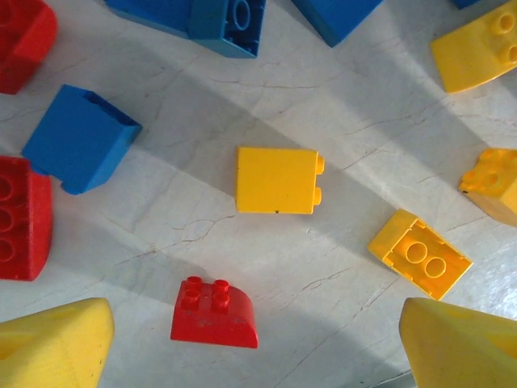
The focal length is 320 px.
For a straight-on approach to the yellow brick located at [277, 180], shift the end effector 0.01m to the right and 0.01m up.
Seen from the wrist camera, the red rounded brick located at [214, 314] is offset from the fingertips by 0.02m to the left.
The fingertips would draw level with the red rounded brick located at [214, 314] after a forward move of 0.06m.
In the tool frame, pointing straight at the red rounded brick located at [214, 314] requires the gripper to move down.
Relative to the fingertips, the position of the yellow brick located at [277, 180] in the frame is higher.
